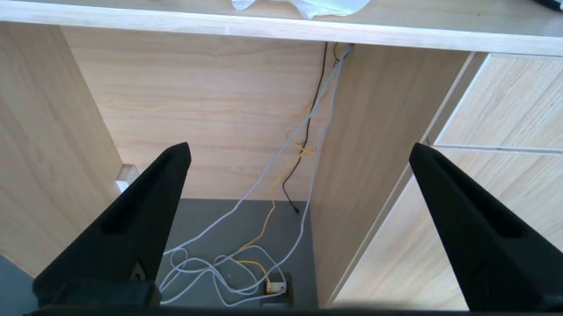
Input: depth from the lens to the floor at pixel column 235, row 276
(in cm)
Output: Approximately 111.8cm
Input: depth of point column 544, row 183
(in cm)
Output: Approximately 44.1cm
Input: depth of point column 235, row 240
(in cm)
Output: Approximately 120.2cm
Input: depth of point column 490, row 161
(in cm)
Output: Approximately 40.1cm
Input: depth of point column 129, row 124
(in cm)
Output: Approximately 102.0cm
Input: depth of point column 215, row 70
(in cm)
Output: Approximately 88.1cm
